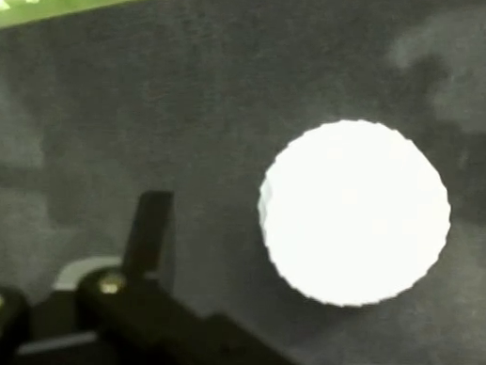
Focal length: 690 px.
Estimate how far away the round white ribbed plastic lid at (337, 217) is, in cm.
19.7
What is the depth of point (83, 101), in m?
0.189
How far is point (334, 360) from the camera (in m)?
0.223
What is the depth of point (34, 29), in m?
0.181
